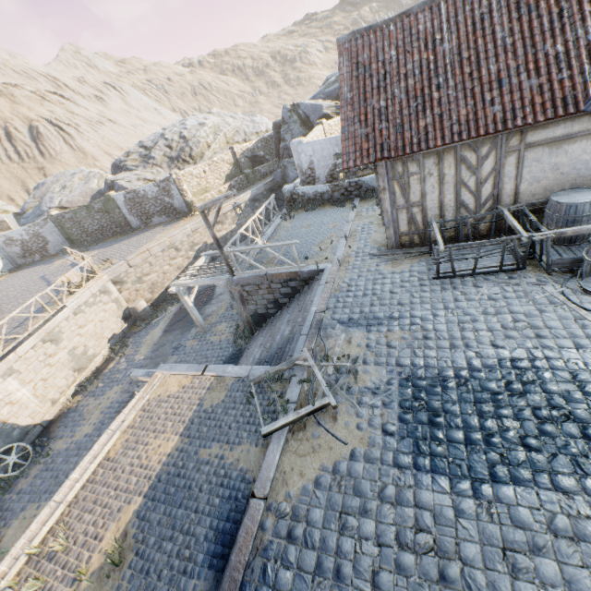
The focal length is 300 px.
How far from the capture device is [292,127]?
23.6m

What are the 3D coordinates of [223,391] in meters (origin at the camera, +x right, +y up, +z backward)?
(-1.72, -2.27, -7.03)

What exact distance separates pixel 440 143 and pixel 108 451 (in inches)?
426

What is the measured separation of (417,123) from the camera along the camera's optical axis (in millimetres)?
7816

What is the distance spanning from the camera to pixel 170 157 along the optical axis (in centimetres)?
2902

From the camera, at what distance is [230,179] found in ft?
83.7

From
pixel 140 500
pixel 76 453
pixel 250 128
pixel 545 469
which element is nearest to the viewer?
pixel 545 469

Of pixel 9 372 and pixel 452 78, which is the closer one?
pixel 452 78

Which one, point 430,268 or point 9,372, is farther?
point 9,372

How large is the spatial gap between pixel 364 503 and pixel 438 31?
1117 centimetres

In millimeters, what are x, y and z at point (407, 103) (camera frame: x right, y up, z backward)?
(3049, 5208, -8031)

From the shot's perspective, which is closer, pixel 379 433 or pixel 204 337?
pixel 379 433

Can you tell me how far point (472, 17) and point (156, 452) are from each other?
13.0m

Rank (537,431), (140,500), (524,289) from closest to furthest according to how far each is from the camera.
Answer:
(537,431) → (140,500) → (524,289)

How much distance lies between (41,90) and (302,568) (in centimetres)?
8099

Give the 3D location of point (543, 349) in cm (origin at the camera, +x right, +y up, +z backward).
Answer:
(457, -100, -545)

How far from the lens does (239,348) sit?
1338 cm

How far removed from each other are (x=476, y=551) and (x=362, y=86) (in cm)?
1052

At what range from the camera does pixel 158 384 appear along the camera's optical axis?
7926mm

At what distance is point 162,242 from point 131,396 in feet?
33.4

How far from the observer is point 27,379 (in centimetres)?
1264

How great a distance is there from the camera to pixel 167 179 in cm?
2220

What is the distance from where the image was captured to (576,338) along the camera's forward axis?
543 centimetres
